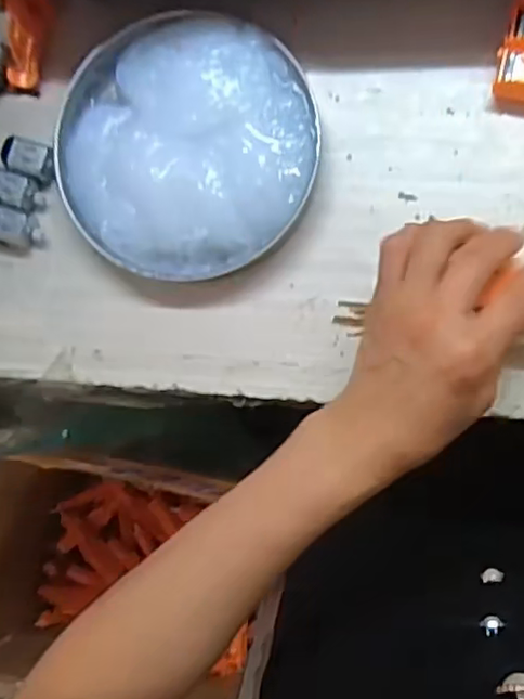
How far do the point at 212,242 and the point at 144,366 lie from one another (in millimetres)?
81

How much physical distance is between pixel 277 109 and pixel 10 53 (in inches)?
6.51

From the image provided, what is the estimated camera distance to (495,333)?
0.868 ft

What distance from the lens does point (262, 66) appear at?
0.365 metres

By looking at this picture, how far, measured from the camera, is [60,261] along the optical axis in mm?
406

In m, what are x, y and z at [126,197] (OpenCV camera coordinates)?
(-0.069, -0.080, 0.376)

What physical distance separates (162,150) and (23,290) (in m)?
0.118

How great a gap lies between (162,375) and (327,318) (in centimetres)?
10.0

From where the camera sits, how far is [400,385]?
276mm

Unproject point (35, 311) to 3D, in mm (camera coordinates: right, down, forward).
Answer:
(-127, -20, 409)

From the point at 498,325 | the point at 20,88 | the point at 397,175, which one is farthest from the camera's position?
the point at 20,88

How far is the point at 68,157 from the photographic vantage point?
1.293ft

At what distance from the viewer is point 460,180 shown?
35.3 cm

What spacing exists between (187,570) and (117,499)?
1.835 feet

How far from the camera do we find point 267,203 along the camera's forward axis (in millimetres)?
362

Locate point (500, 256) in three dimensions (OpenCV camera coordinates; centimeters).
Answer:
(10.9, -4.2, 28.5)

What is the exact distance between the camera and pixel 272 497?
1.020 feet

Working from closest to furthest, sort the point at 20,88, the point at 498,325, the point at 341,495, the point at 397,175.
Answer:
the point at 498,325
the point at 341,495
the point at 397,175
the point at 20,88

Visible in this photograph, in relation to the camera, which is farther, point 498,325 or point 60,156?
point 60,156

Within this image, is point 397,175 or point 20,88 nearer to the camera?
point 397,175

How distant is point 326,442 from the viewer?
301mm

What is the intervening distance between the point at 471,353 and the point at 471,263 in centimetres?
4.5
